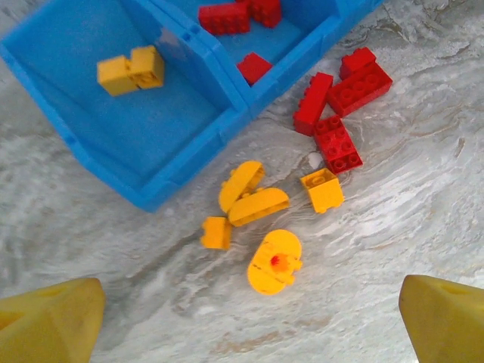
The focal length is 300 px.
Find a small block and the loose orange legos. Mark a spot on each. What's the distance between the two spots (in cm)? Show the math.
Small block: at (217, 232), depth: about 29.8 cm
Loose orange legos: at (259, 206), depth: about 29.9 cm
Offset in the image plane: about 4.9 cm
Depth offset = 29.9 - 29.8 = 0.1 cm
Distance = sqrt(offset in the image plane^2 + depth offset^2) = sqrt(4.9^2 + 0.1^2) = 4.9 cm
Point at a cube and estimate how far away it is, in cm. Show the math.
Position in the image: (323, 190)
Edge pixels: (309, 197), (339, 183)
Apparent span = sqrt((339 - 309)^2 + (197 - 183)^2) = 33 px
Actual span: about 3.3 cm
Distance = focal length * actual span / apparent span = 300 * 3.3 / 33 = 30.0 cm
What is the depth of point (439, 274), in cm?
28.0
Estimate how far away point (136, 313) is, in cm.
32.0
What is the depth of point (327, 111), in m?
0.349
